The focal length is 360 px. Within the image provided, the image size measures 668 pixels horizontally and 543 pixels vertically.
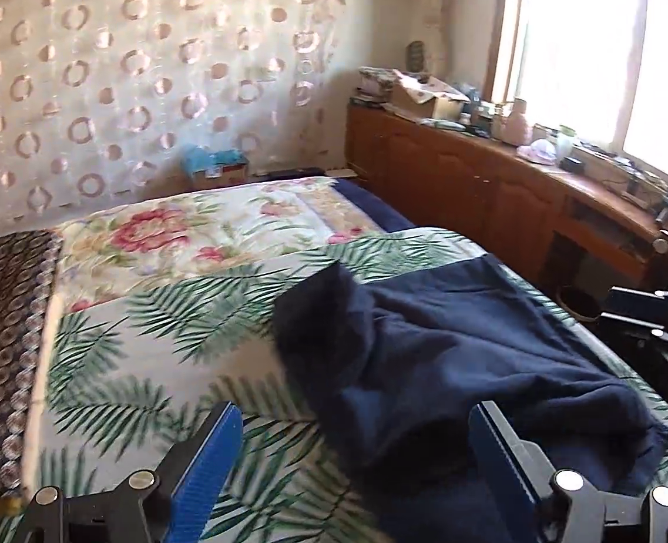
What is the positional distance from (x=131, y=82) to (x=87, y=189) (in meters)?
0.592

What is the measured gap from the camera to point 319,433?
0.230 metres

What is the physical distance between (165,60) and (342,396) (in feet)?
6.228

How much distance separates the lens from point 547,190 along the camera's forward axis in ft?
3.737

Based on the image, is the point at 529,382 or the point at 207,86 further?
the point at 207,86

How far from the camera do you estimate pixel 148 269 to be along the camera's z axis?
860mm

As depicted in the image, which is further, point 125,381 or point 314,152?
point 314,152

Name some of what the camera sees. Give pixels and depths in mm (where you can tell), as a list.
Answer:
- bright window (646, 50)
- smooth bed cover (141, 345): 283 mm
- flowered quilt (200, 227): 1073 mm
- wooden cabinet (452, 178): 1542 mm
- curtain (141, 84): 1467 mm
- dark navy garment (457, 348): 262 mm

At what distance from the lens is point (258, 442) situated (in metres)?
0.219

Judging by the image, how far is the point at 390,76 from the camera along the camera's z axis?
1750mm

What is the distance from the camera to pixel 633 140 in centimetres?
109.4

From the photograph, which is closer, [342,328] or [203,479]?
[203,479]

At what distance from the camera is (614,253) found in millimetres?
945

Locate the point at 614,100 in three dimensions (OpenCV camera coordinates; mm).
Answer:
(1197, -808, 1110)

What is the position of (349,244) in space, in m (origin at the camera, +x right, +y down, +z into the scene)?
(0.019, -0.033, 0.449)

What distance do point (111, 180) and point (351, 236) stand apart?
1405 mm

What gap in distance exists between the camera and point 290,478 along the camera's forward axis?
0.651ft

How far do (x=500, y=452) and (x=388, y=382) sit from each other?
175 mm
